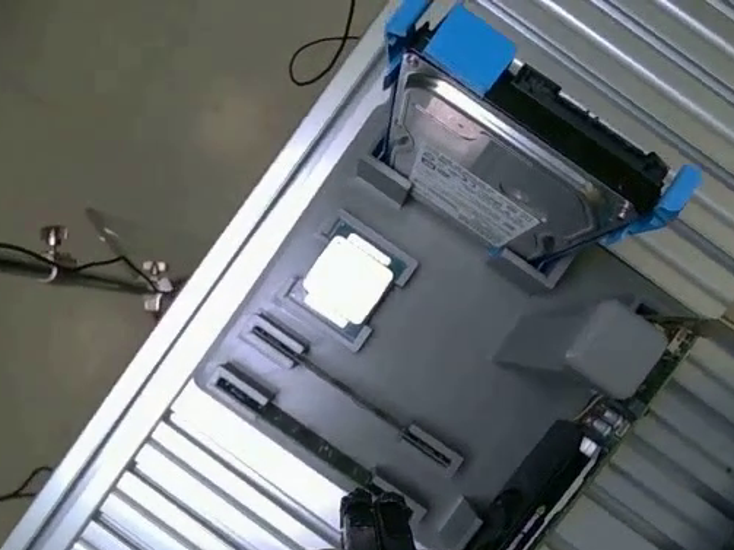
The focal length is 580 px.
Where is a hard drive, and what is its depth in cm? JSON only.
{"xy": [514, 164], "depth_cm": 21.0}
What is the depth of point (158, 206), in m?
1.21
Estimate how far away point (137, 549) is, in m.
0.37
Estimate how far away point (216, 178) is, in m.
1.20
